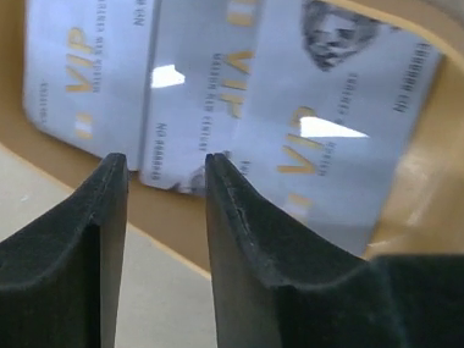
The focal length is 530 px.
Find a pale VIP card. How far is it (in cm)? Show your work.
Pixel: (342, 70)
Opposite edges: (250, 95), (403, 150)
Apparent size = sqrt((403 - 250)**2 + (150 - 95)**2) = 163 px
True size ~ 5.2 cm
Distance from the camera = focal length * true size / apparent size = 530 * 5.2 / 163 = 16.9 cm
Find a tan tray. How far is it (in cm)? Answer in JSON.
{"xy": [451, 174], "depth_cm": 16.1}
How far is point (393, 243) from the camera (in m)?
0.179
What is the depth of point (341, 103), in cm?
17.0
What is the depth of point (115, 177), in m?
0.122
